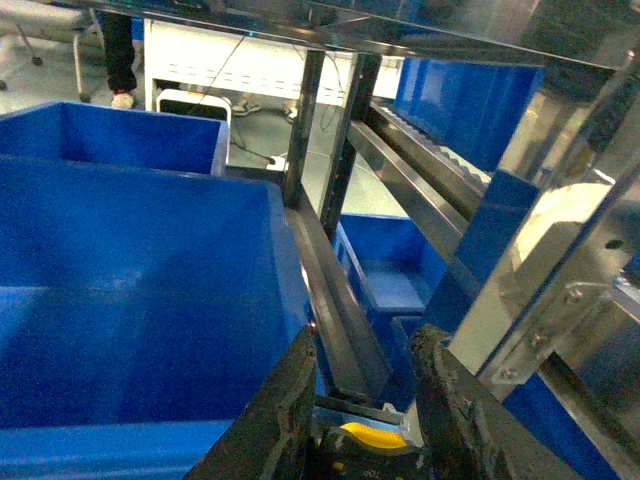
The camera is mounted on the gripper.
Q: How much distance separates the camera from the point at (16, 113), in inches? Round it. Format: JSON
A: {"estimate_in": 27}
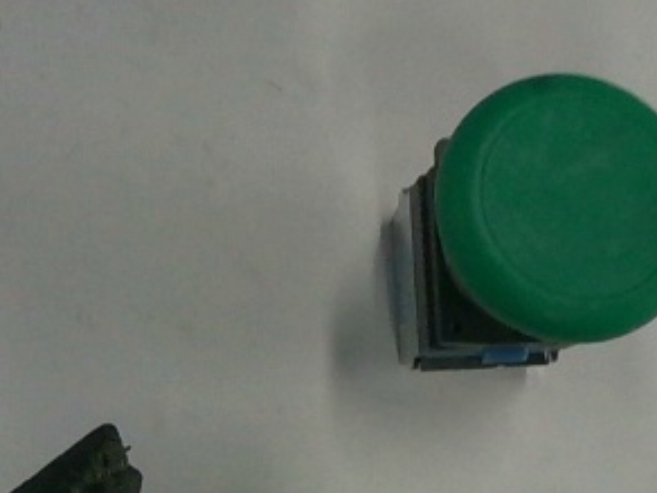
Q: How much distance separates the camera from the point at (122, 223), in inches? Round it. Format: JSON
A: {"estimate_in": 7}
